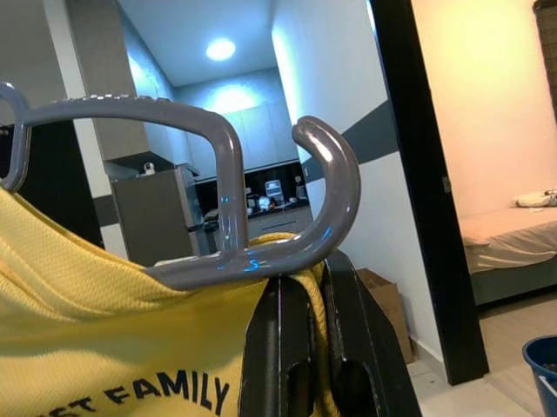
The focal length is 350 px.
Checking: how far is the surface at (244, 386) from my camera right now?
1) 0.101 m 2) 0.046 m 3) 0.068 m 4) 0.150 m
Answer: 3
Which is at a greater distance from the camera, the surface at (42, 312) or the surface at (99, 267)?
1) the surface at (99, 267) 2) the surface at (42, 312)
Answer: 2
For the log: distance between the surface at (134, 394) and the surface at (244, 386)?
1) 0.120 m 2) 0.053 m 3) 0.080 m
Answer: 3
